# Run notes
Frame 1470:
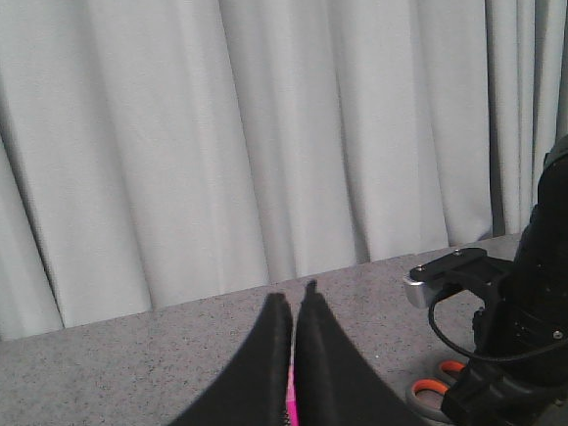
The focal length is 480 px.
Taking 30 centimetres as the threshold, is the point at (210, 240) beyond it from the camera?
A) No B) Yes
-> B)
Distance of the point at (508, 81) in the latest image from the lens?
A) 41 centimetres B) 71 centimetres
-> B)
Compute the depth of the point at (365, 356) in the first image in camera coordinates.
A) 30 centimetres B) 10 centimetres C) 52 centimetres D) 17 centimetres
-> C)
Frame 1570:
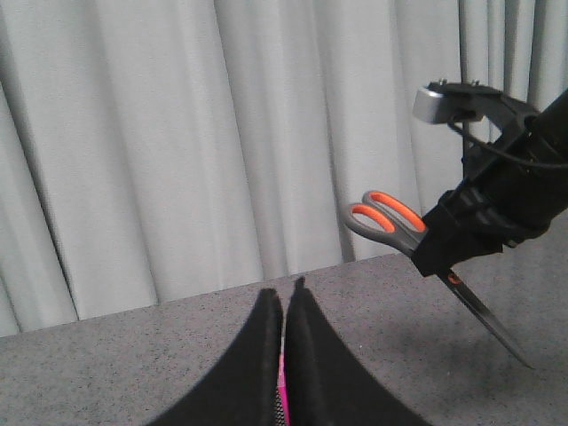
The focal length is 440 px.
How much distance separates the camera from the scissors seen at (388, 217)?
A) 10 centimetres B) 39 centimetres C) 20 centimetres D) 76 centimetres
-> B)
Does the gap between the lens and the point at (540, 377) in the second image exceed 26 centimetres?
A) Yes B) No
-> A)
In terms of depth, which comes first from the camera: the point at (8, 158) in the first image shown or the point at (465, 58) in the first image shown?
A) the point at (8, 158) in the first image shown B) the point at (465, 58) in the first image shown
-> A)
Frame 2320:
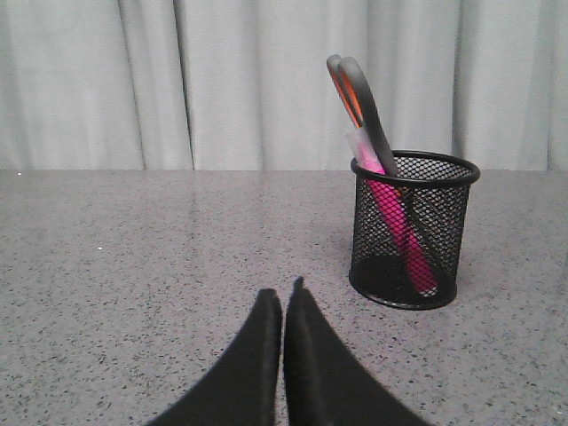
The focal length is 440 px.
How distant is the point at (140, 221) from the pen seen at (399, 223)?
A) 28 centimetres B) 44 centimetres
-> A)
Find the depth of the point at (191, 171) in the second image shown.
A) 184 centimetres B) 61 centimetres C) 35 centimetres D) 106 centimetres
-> B)
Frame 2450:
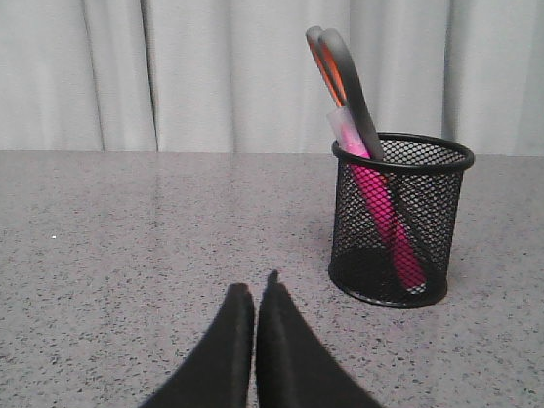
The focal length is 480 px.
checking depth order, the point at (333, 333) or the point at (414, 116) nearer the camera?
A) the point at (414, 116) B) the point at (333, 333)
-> B)
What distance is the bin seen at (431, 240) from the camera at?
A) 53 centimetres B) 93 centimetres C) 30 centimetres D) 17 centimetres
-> C)
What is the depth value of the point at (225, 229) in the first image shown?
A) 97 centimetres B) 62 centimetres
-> B)
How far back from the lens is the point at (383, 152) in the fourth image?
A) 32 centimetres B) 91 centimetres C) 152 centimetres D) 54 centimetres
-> A)
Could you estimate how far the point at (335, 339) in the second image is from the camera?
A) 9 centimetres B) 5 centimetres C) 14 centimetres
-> A)
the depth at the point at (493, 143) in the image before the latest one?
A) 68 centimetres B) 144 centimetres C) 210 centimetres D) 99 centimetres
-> A)
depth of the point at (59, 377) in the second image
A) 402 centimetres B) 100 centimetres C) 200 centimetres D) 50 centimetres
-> D)
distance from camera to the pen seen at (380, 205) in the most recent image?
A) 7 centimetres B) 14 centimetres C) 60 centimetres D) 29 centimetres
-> D)
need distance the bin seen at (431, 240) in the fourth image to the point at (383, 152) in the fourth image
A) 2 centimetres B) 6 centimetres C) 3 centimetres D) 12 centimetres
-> B)
